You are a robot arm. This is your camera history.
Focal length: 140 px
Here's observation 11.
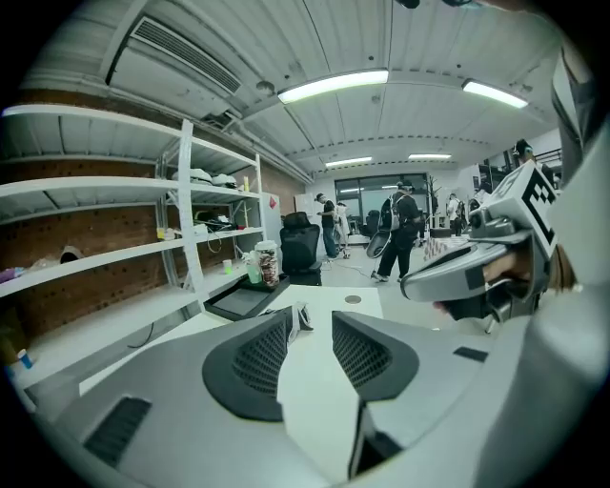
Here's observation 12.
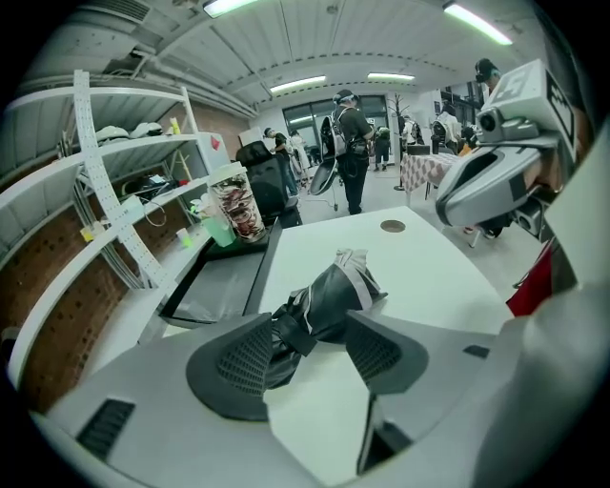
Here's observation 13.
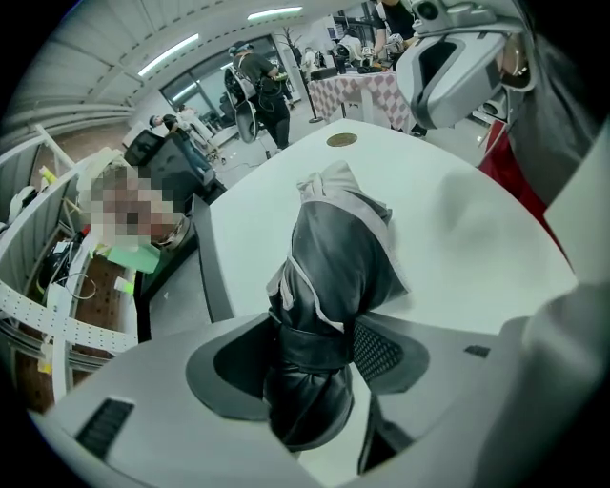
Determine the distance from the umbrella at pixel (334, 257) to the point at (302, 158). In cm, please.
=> 22 cm
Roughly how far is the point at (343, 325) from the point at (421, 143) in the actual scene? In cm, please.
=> 30 cm
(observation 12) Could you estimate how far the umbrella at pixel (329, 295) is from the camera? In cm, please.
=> 15 cm
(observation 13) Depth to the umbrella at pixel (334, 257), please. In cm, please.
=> 9 cm
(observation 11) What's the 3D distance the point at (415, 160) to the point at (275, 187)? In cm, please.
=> 467 cm
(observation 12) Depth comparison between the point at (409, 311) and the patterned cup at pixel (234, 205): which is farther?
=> the patterned cup at pixel (234, 205)
